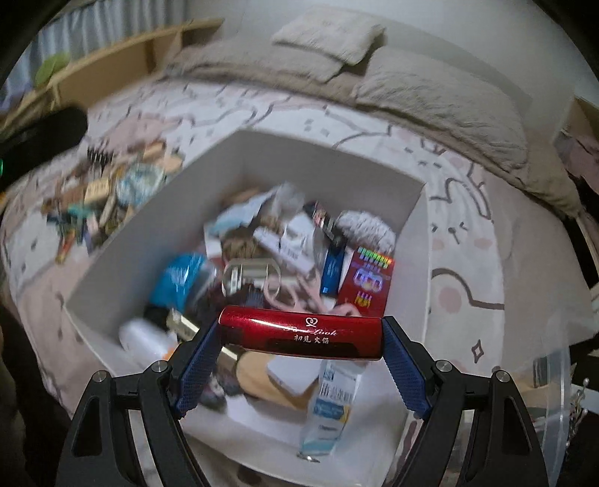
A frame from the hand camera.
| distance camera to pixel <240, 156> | 30.6 cm. |
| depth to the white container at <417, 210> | 24.9 cm. |
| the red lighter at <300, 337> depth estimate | 10.1 cm. |
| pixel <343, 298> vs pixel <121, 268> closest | Pixel <121, 268>. |
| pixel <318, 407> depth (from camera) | 16.5 cm. |
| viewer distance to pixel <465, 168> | 49.8 cm. |
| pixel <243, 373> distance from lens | 17.5 cm. |
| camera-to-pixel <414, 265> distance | 20.4 cm. |
